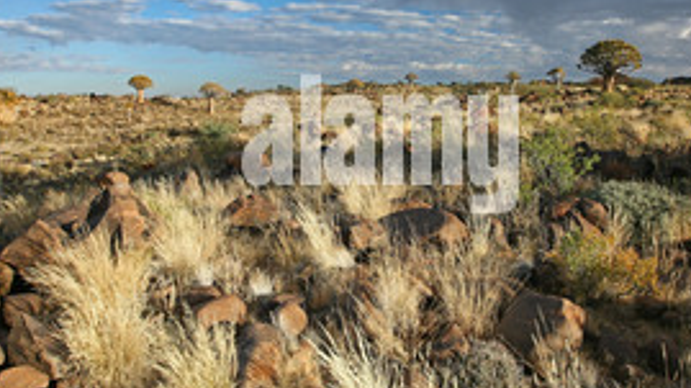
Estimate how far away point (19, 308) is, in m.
4.19
